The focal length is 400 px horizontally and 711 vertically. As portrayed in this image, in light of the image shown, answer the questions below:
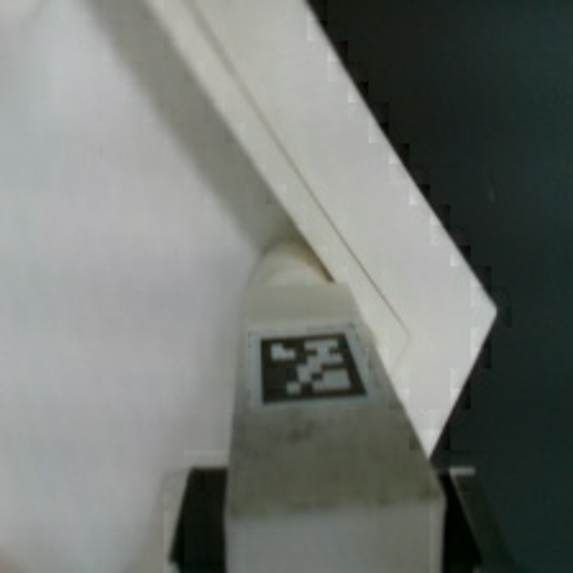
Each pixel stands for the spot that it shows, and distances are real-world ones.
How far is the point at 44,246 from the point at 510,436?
0.597 feet

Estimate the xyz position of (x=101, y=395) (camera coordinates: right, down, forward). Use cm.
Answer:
(-6.9, 2.3, 14.8)

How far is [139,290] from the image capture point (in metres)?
0.14

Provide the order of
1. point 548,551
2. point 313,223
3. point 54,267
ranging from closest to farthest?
point 313,223
point 54,267
point 548,551

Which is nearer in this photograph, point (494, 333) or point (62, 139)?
point (62, 139)

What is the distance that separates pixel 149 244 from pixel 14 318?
0.162ft

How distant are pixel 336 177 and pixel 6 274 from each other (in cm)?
11.4

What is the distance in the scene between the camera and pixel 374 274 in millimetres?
123

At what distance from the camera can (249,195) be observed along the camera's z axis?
143 mm

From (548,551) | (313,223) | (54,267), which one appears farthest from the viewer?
(548,551)

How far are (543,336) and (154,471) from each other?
15.6 cm

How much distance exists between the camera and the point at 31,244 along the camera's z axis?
13.9 cm

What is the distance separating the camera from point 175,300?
146 millimetres

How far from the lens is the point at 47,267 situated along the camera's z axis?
0.14 meters

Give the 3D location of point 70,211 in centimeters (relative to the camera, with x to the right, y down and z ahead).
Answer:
(-7.5, -1.4, 13.8)

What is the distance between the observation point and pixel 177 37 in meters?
0.11

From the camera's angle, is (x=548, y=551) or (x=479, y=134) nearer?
(x=479, y=134)

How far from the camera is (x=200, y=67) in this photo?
4.37 inches

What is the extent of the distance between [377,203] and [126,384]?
97mm

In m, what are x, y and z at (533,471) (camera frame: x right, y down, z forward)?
(0.102, 0.045, 0.170)

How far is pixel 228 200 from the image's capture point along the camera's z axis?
5.61 inches

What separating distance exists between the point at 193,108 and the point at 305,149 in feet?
0.15

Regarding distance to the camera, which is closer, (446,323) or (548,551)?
(446,323)
